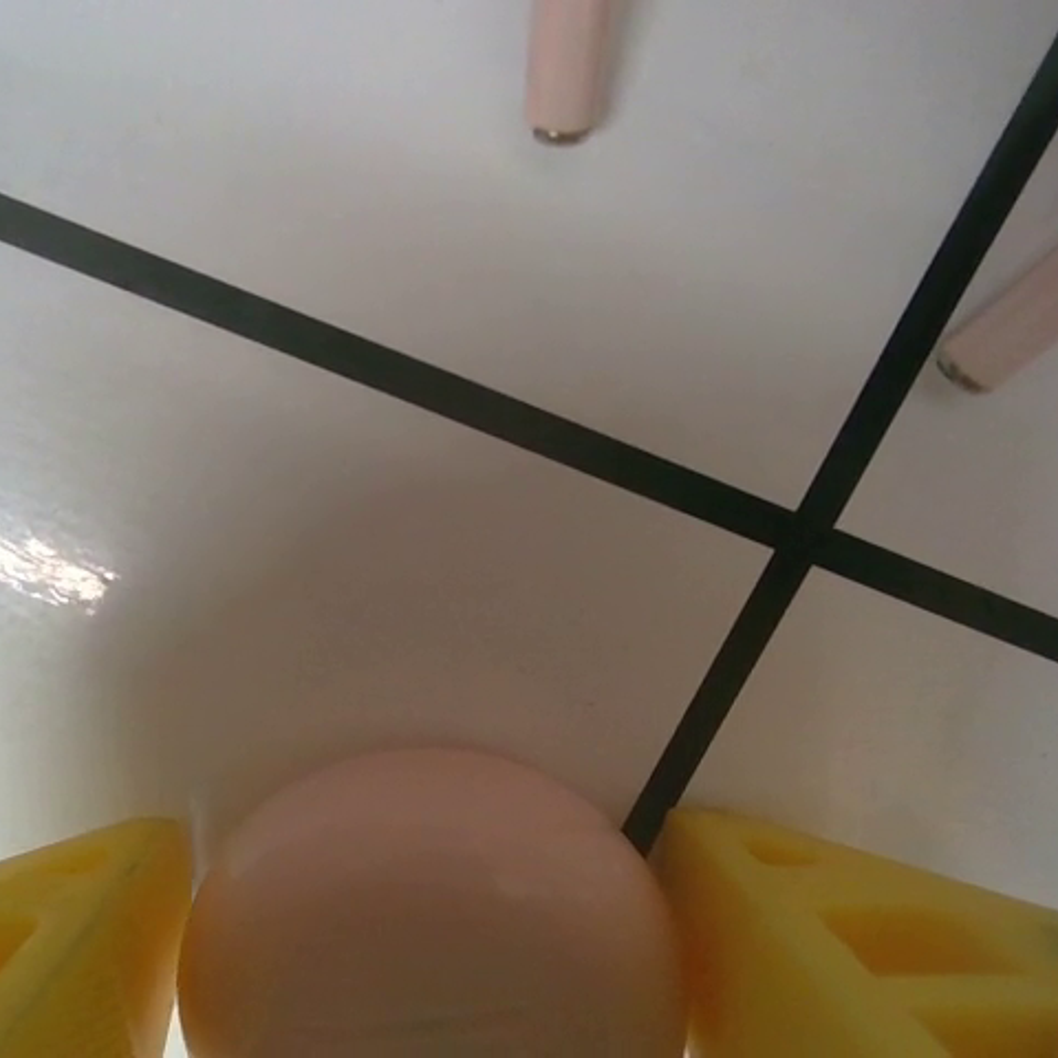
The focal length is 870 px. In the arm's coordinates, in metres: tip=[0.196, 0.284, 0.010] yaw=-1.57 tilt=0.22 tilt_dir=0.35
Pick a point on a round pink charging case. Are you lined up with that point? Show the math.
Round pink charging case: at (430, 904)
Going straight down, the gripper lands at: (422, 859)
Offset right in the picture ≈ 0.002 m
Offset up in the picture ≈ 0.008 m, after correcting for the viewing angle (in raw pixels, the point is below the landing spot)
Picture right, in the arm's axes = (cos(yaw), sin(yaw)) = (cos(-1.57), sin(-1.57)) = (0.001, -1.000)
Picture up, in the arm's axes = (-sin(yaw), cos(yaw)) = (1.000, 0.001)
Move = offset right · picture right + offset up · picture up = 0.002 · (0.001, -1.000) + 0.008 · (1.000, 0.001) = (0.008, -0.002) m
New position = tip + move = (0.196, 0.284) + (0.008, -0.002) = (0.204, 0.282) m
Length of the move = √(0.008² + (-0.002)²) = 0.008 m
Lined up (within 0.02 m)? 0.008 < 0.02, so yes
